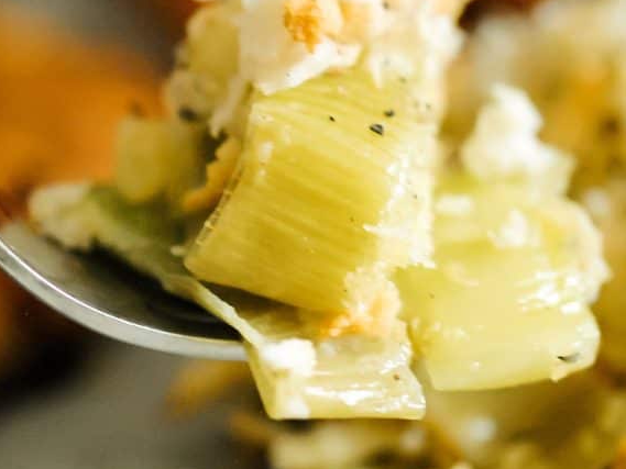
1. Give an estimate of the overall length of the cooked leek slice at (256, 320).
4.2 cm
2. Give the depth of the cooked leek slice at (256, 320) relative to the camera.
17.7 cm
